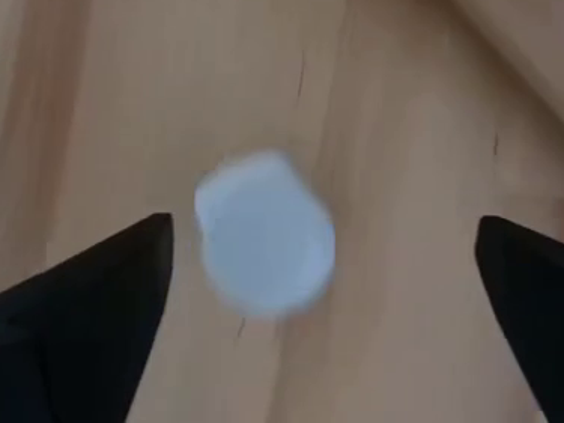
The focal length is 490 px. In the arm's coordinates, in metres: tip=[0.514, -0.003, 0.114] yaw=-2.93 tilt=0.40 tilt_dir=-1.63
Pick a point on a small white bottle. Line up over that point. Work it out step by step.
Small white bottle: at (263, 240)
Spot straight below the gripper: (311, 225)
Error right in the image ≈ -0.014 m
Error up in the image ≈ -0.005 m
Image right, in the arm's axes = (cos(yaw), sin(yaw)) = (cos(-2.93), sin(-2.93)) = (-0.978, -0.210)
Image up, in the arm's axes = (-sin(yaw), cos(yaw)) = (0.210, -0.978)
Move = error right × image right + error up × image up = -0.014 × (-0.978, -0.210) + (-0.005) × (0.210, -0.978) = (0.013, 0.008) m
New position = tip + move = (0.514, -0.003) + (0.013, 0.008) = (0.527, 0.005) m
Length of the move = √(0.013² + 0.008²) = 0.015 m
Lined up to begin with (within 0.02 m)? 0.015 < 0.02, so yes
